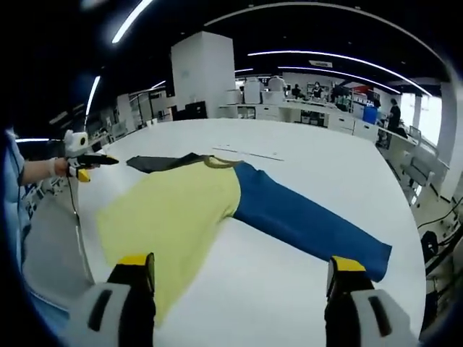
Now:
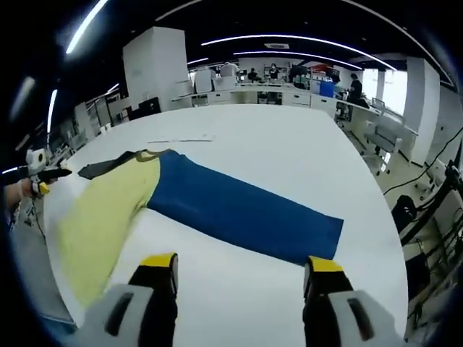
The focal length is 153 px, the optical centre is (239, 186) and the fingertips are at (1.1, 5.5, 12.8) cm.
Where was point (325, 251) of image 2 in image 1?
[379, 270]
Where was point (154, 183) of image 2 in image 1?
[236, 194]
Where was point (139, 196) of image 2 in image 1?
[225, 205]
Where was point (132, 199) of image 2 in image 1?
[217, 206]
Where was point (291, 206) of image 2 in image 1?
[355, 230]
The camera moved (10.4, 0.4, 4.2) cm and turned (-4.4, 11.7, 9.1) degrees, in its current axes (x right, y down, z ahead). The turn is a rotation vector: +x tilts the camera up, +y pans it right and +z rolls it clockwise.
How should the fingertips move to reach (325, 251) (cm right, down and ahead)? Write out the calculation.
Same point in image 1: (379, 270)
Lens distortion: too large to triangulate
Depth ≈ 15.5 cm
Right of the camera ≈ 10.6 cm
Down from the camera ≈ 8.2 cm
From the fingertips = (right, down, depth) − fingertips = (10.6, 8.2, 15.5) − (1.1, 5.5, 12.8) = (9.5, 2.7, 2.7) cm
Would the fingertips close on that exact spot? no
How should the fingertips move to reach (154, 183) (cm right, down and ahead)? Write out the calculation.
Same point in image 1: (236, 194)
Lens distortion: too large to triangulate
Depth ≈ 28.2 cm
Right of the camera ≈ -17.8 cm
Down from the camera ≈ -0.6 cm
From the fingertips = (right, down, depth) − fingertips = (-17.8, -0.6, 28.2) − (1.1, 5.5, 12.8) = (-18.9, -6.1, 15.4) cm
Would the fingertips close on that exact spot? no
